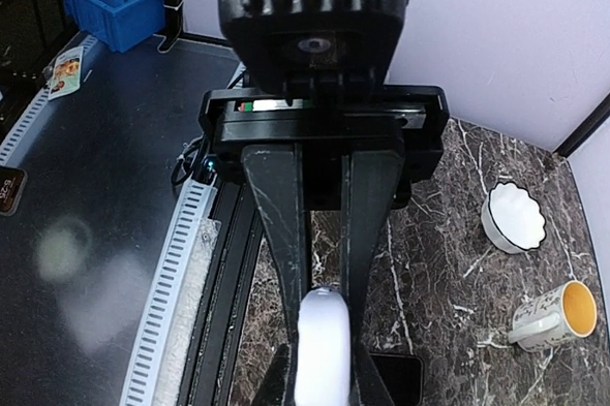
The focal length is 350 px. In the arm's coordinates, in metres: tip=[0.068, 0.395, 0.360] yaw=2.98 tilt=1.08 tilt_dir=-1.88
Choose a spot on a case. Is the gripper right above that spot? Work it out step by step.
Case: pixel (324, 353)
Spot straight below the gripper: (249, 383)
Offset right in the image ≈ -0.006 m, ignoring height (the point only appears right of the landing spot because of the viewpoint)
Offset up in the image ≈ -0.002 m
Image right, in the arm's axes = (cos(yaw), sin(yaw)) = (cos(2.98), sin(2.98)) = (-0.987, 0.161)
Image up, in the arm's axes = (-sin(yaw), cos(yaw)) = (-0.161, -0.987)
Move = offset right × image right + offset up × image up = -0.006 × (-0.987, 0.161) + (-0.002) × (-0.161, -0.987) = (0.006, 0.001) m
New position = tip + move = (0.068, 0.395) + (0.006, 0.001) = (0.074, 0.396) m
Length of the move = √(0.006² + 0.001²) = 0.006 m
Lined up (within 0.02 m)? 0.006 < 0.02, so yes
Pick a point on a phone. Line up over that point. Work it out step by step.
Phone: pixel (397, 379)
Spot straight below the gripper: (249, 383)
Offset right in the image ≈ 0.187 m
Offset up in the image ≈ 0.006 m
Image right, in the arm's axes = (cos(yaw), sin(yaw)) = (cos(2.98), sin(2.98)) = (-0.987, 0.161)
Image up, in the arm's axes = (-sin(yaw), cos(yaw)) = (-0.161, -0.987)
Move = offset right × image right + offset up × image up = 0.187 × (-0.987, 0.161) + 0.006 × (-0.161, -0.987) = (-0.186, 0.024) m
New position = tip + move = (0.068, 0.395) + (-0.186, 0.024) = (-0.118, 0.419) m
Length of the move = √((-0.186)² + 0.024²) = 0.188 m
Lined up already (within 0.02 m)? 0.188 ≥ 0.02, so no
